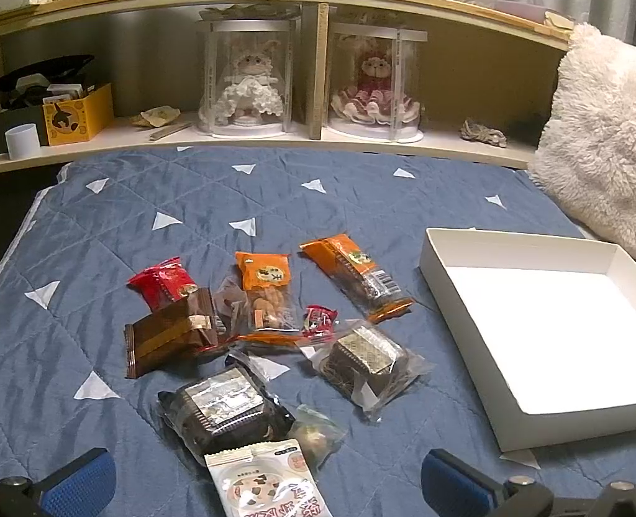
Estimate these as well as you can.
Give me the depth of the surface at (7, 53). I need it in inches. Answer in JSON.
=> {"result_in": 33.0}
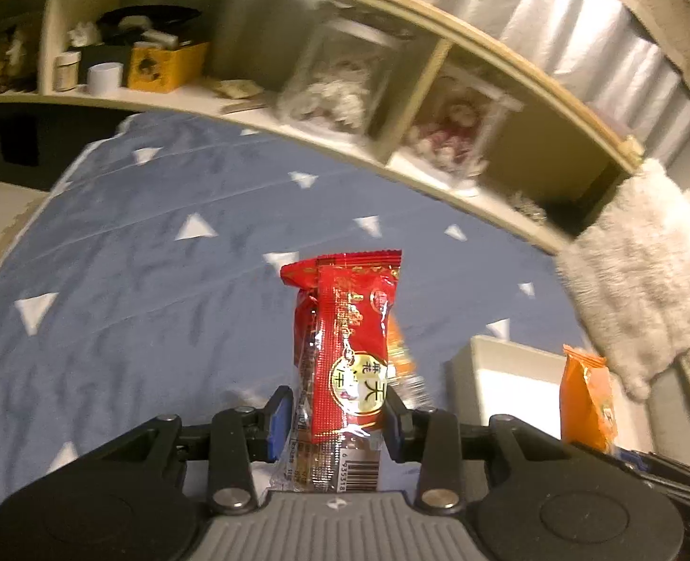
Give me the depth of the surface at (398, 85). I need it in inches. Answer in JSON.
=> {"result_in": 21.3}
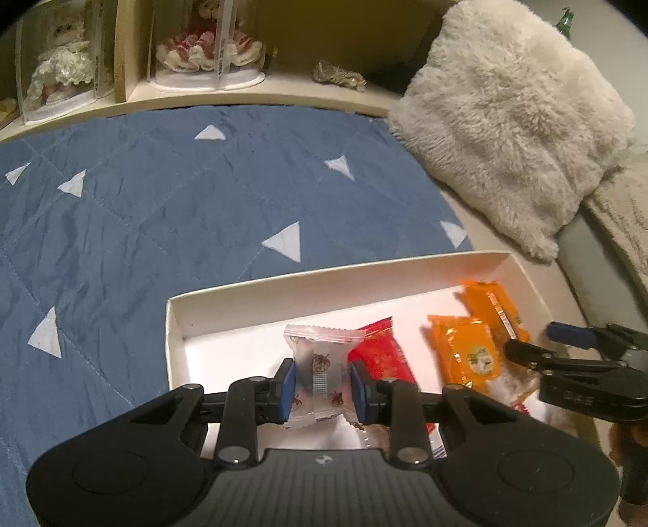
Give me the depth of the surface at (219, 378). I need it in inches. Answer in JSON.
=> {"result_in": 7.3}
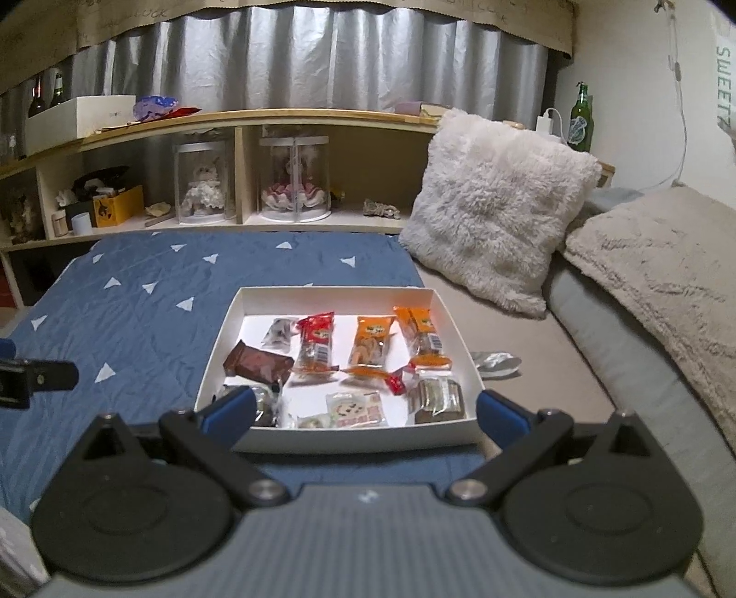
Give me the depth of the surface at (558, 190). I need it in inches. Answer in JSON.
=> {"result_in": 21.4}
